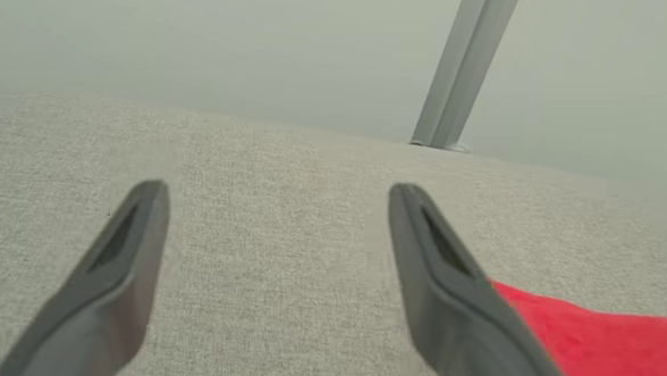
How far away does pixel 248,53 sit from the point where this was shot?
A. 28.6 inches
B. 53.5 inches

A. 28.6 inches

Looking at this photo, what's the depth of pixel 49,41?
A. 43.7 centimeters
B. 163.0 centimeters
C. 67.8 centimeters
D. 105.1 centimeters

C. 67.8 centimeters

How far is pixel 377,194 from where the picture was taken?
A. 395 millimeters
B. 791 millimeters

A. 395 millimeters

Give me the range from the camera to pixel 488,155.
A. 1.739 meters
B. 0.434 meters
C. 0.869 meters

C. 0.869 meters

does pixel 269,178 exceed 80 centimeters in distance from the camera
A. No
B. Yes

A. No

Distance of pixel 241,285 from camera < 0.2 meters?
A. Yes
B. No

B. No

